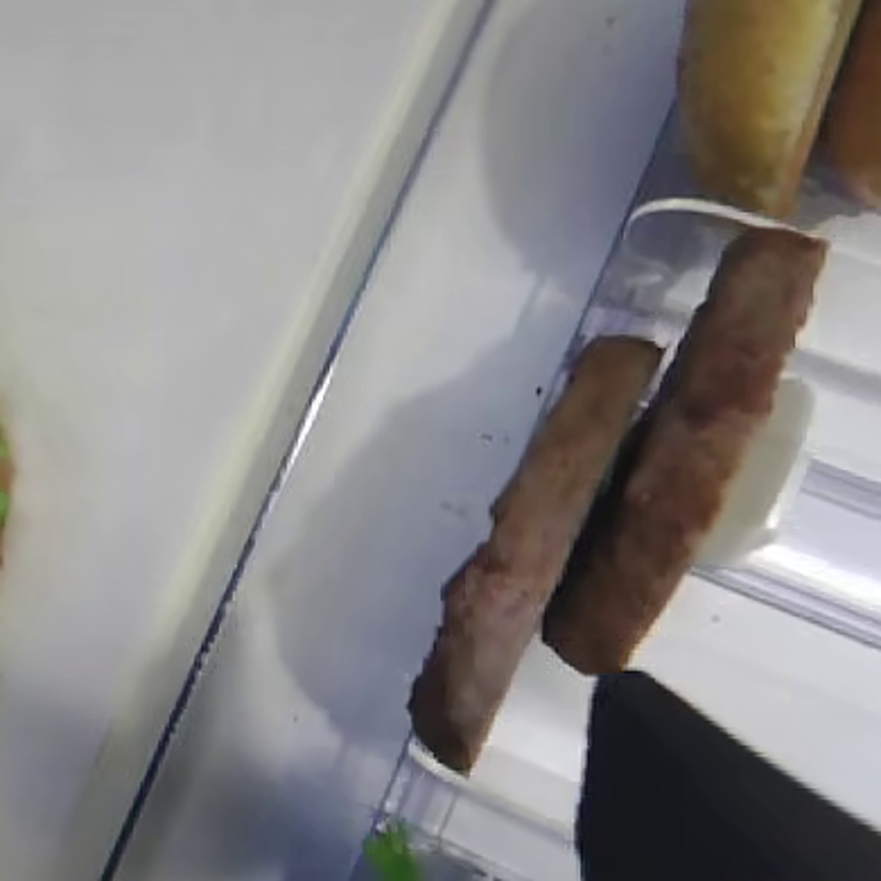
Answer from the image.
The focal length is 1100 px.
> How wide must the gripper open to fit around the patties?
Around 1.8 cm
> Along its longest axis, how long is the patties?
Around 8.3 cm
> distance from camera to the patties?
Around 17.8 cm
